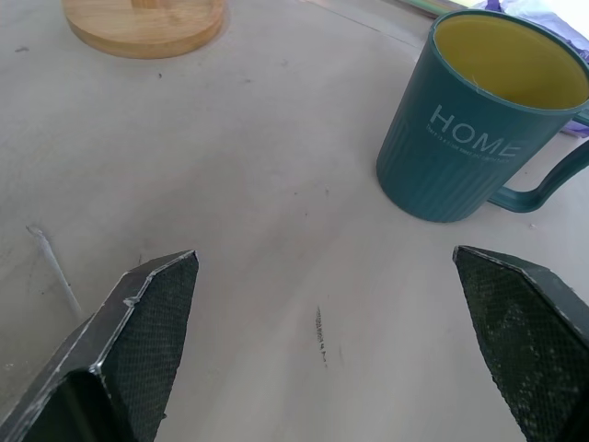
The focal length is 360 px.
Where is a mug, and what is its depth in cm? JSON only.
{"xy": [479, 139], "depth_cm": 15.6}
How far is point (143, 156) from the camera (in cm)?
21.5
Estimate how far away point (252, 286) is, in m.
0.177
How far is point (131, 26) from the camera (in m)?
0.270
